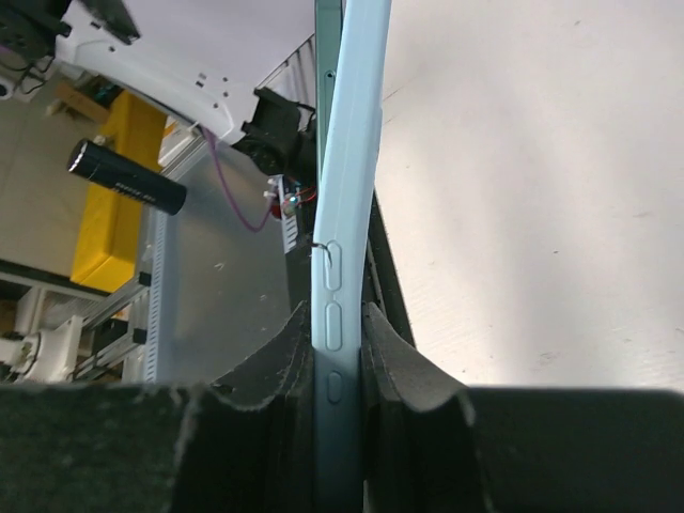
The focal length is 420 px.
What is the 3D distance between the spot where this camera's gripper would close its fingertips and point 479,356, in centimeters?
26.8

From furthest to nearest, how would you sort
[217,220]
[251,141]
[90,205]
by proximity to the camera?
[90,205], [217,220], [251,141]

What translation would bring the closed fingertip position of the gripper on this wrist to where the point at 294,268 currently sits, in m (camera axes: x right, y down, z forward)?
(-0.066, -0.005, 0.424)

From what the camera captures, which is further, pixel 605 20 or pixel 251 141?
pixel 251 141

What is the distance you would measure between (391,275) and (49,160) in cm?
287.3

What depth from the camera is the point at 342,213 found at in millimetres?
98

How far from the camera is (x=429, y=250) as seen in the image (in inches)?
17.60

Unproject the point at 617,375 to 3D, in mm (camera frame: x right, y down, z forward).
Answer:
(203, 86, 306)

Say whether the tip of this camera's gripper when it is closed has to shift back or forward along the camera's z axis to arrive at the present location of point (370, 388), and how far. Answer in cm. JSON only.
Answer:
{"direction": "back", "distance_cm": 6.6}

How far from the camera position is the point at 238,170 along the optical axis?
759 millimetres

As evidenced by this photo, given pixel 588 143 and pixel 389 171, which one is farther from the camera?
pixel 389 171

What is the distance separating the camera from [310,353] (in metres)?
0.095

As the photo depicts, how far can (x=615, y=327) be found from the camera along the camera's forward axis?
1.038 ft

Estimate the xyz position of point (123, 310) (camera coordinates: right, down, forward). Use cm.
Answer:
(-47.7, 11.1, 89.6)

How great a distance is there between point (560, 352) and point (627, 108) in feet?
0.737

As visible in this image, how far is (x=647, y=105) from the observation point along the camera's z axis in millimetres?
356

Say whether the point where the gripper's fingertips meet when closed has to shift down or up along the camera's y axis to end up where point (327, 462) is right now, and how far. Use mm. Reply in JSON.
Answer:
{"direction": "down", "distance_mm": 26}

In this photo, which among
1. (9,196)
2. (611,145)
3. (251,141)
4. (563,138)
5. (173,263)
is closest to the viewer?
(611,145)

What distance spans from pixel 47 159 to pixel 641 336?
311.0cm

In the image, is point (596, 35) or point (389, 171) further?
point (389, 171)

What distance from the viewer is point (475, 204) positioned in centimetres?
43.0

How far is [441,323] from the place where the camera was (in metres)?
0.410

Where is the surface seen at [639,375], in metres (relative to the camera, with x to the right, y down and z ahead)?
(0.214, 0.084, 0.297)

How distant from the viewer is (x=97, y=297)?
8.347 ft

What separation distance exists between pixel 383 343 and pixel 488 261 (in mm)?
327

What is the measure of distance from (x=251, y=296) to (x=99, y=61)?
34.3cm

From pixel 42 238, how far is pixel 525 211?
274.0 centimetres
